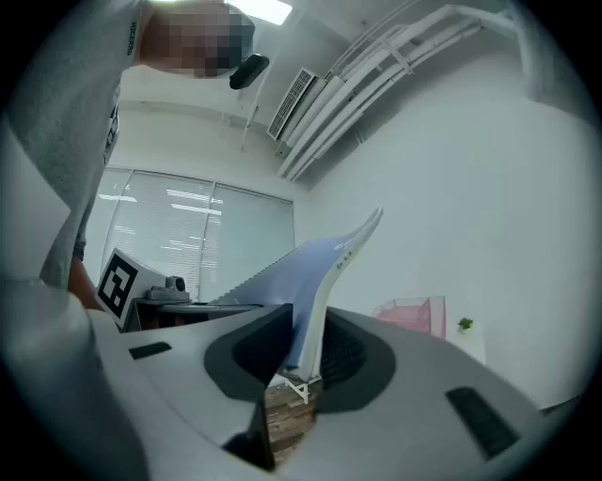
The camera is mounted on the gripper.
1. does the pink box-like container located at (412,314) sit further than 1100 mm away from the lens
No
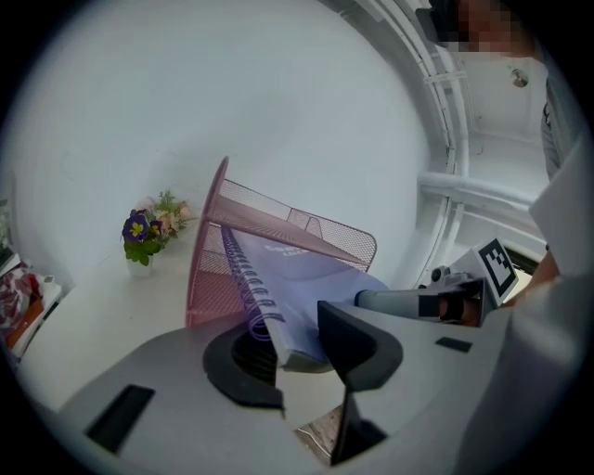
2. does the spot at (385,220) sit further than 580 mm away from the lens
Yes
